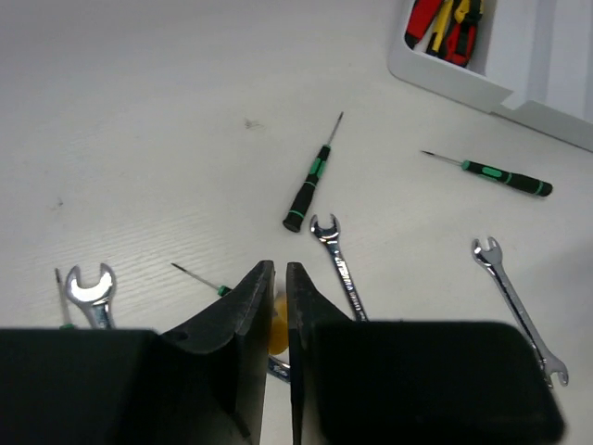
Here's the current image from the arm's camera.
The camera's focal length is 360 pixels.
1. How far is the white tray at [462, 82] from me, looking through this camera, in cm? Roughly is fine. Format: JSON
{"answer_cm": 39}
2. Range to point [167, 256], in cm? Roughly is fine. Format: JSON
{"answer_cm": 32}
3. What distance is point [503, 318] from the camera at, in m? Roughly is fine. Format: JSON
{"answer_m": 0.35}
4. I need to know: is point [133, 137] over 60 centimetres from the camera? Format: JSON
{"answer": false}
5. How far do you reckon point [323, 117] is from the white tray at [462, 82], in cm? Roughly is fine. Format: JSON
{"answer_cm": 16}
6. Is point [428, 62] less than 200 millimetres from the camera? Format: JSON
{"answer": false}
